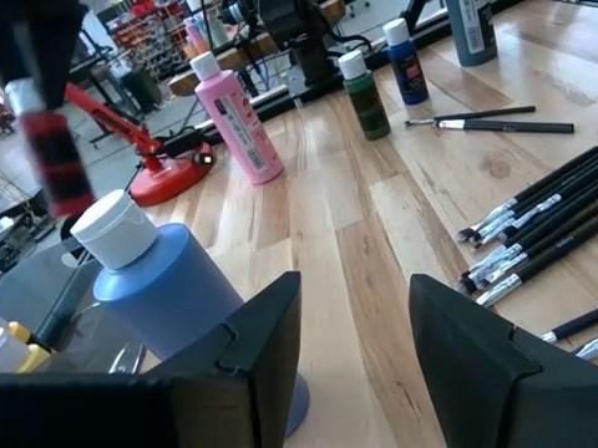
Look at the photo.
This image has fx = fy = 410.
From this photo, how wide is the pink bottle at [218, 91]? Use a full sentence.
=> The width across the pink bottle at [218, 91] works out to 0.047 metres.
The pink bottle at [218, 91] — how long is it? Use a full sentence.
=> Measured along its longest side, the pink bottle at [218, 91] is about 0.161 metres.
